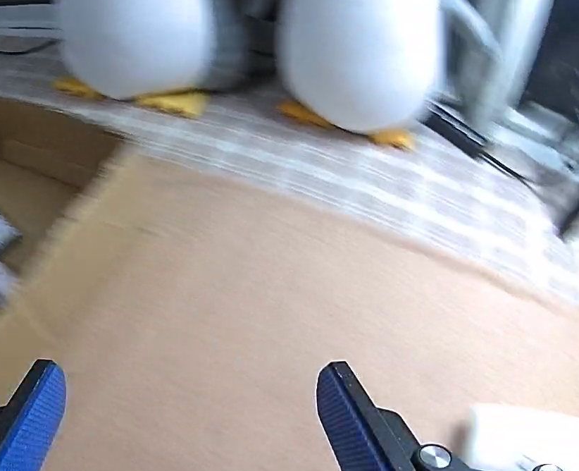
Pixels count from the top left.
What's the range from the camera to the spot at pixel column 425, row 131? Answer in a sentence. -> The spot at pixel column 425, row 131 lies at roughly 13.9 in from the camera.
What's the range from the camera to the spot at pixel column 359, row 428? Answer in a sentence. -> The spot at pixel column 359, row 428 lies at roughly 3.5 in from the camera.
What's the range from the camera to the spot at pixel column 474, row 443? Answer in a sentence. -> The spot at pixel column 474, row 443 lies at roughly 7.1 in from the camera.
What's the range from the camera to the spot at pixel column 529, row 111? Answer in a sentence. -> The spot at pixel column 529, row 111 lies at roughly 14.2 in from the camera.
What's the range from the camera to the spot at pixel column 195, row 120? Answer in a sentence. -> The spot at pixel column 195, row 120 lies at roughly 13.2 in from the camera.
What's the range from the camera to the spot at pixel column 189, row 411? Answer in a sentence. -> The spot at pixel column 189, row 411 lies at roughly 7.6 in from the camera.
